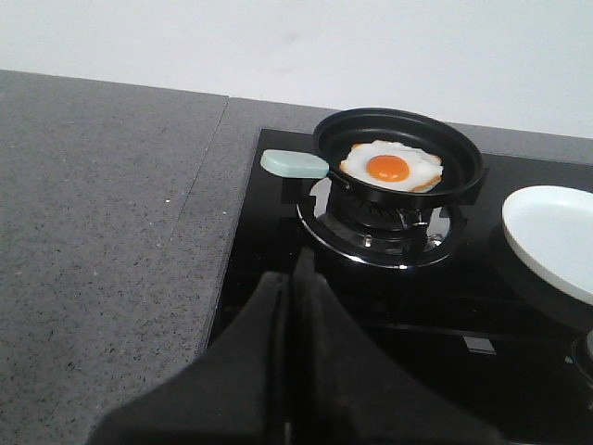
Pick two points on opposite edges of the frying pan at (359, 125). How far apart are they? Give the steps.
True size: about 16.2 cm
Edge pixels: (313, 134), (481, 184)
Size in pixels = sqrt((481 - 313)^2 + (184 - 134)^2) = 175 px
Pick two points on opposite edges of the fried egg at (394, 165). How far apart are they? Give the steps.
True size: about 9.1 cm
Edge pixels: (349, 154), (440, 177)
Size in pixels = sqrt((440 - 349)^2 + (177 - 154)^2) = 94 px
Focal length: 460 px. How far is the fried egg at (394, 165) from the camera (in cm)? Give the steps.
Distance from the camera = focal length * true size / size in pixels = 460 * 9.1 / 94 = 44.5 cm
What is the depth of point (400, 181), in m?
0.428
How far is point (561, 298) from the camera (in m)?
0.421
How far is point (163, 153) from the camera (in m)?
0.559
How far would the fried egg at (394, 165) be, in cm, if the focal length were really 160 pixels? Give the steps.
Distance from the camera = focal length * true size / size in pixels = 160 * 9.1 / 94 = 15.5 cm
